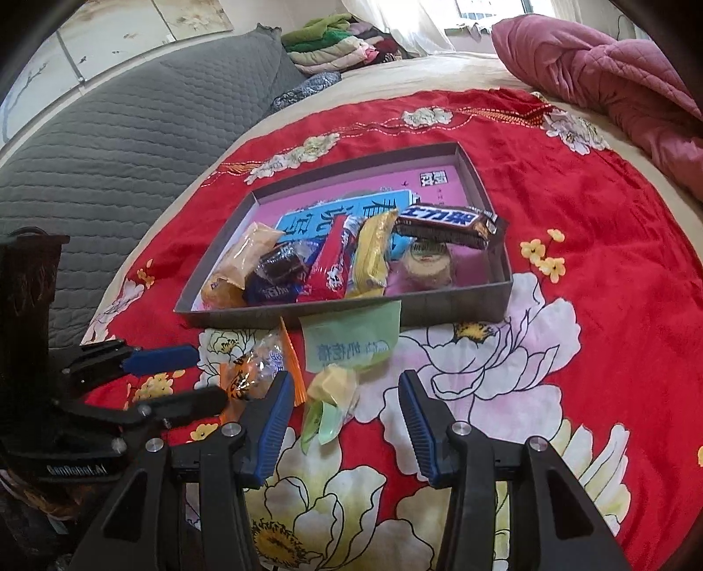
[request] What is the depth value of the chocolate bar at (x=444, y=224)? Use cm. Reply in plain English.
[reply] It's about 16.0 cm away.
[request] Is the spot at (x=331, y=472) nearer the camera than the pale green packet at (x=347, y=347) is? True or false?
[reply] True.
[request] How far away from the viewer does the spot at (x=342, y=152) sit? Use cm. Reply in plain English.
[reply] The spot at (x=342, y=152) sits about 38.4 cm away.
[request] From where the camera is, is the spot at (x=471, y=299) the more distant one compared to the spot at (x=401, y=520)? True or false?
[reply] True.
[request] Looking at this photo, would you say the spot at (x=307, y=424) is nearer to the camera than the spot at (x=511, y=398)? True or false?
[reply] False.
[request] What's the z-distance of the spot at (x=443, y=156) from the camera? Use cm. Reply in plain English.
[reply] Looks like 27.5 cm.
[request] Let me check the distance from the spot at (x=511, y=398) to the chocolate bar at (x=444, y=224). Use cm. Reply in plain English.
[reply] Best guess: 11.4 cm.
